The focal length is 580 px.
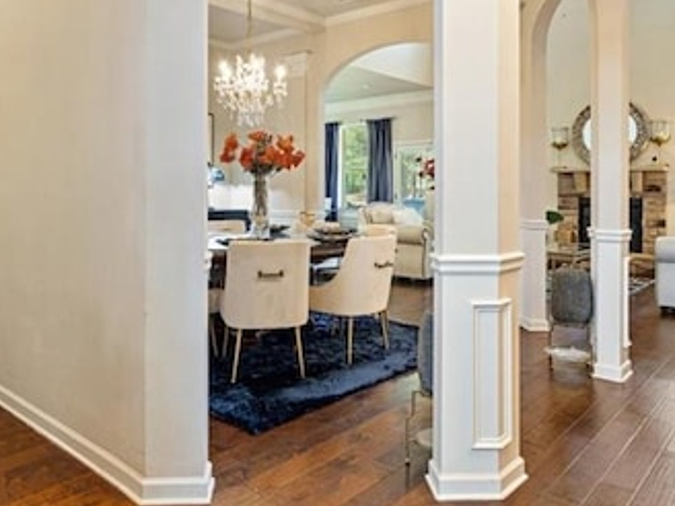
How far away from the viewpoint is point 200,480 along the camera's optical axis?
2.28m

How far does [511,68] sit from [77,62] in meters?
1.92

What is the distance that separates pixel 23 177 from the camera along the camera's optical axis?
2.95m

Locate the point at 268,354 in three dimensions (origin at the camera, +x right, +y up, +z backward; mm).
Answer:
(-489, -691, -4064)

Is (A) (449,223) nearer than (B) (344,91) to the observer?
Yes

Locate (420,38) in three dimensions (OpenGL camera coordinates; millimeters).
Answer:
(903, 2381, -6263)

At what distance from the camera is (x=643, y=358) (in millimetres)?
4293

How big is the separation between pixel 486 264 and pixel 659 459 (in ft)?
4.04

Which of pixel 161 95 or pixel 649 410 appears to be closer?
pixel 161 95

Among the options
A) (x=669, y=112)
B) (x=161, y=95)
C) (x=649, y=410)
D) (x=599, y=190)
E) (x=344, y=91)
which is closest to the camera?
(x=161, y=95)

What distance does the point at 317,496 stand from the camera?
2306 mm

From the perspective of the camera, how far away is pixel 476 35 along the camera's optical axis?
229cm

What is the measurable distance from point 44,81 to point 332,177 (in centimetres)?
1035

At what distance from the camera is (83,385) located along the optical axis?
8.45ft

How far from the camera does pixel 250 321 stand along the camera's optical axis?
3.48 m

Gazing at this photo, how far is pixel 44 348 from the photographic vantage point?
284 cm

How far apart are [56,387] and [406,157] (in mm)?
9902

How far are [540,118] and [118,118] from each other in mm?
3853

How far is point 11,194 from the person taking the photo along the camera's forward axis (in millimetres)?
3062

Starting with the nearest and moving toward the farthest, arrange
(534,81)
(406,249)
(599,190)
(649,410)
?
(649,410) → (599,190) → (534,81) → (406,249)

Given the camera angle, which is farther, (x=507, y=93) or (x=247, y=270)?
(x=247, y=270)

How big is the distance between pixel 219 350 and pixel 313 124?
387 centimetres

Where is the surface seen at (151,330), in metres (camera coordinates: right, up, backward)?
(-0.72, -0.29, -2.21)
